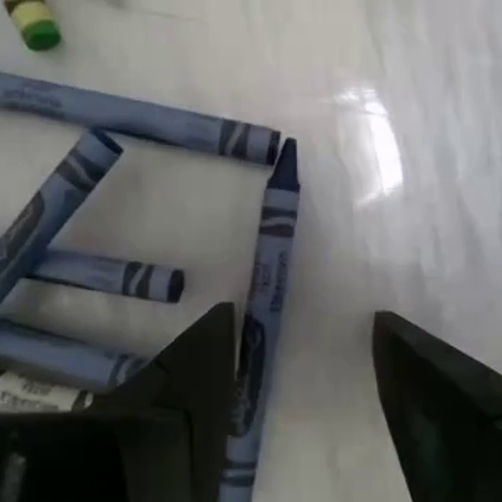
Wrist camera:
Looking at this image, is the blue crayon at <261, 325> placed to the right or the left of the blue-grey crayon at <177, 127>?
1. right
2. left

1. right

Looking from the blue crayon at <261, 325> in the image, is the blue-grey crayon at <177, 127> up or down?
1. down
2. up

2. up

